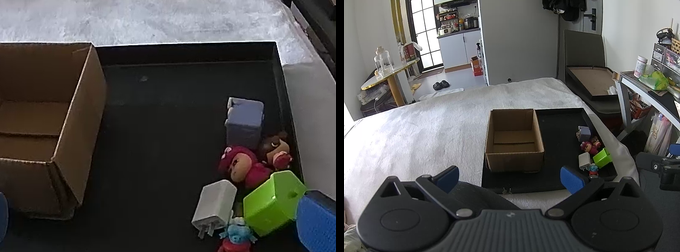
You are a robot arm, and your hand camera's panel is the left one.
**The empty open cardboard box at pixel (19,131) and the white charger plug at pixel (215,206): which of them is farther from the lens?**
The farther one is the empty open cardboard box.

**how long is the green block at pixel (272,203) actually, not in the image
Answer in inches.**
Estimated 2.6 in.

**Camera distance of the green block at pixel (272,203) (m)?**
About 0.379 m.

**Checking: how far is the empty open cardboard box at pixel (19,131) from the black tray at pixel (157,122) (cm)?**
Around 17.3 cm.

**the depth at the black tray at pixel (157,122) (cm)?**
Looks like 55.2 cm.

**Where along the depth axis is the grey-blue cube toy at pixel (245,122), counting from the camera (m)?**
0.481 m, roughly.

